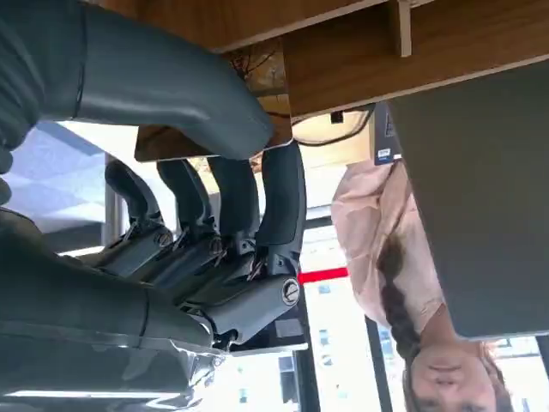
Could you estimate how far the point at 333,94 is from the camera? Tell me briefly.
=> 14.9 cm, roughly.
Estimate depth: the point at 516,272. Tell me briefly.
=> Maybe 20.3 cm.
What's the z-distance of the point at 368,387 from the camera? Tell me briefly.
=> Around 304.8 cm.
What is the depth value of the point at 478,25? Tell me briefly.
=> Estimated at 14.2 cm.
what depth is the point at 540,187 at
Tell me briefly.
=> Maybe 22.7 cm.
Relative to the camera, is the point at 319,93 farther off than the point at 240,388? (yes/no)
=> No
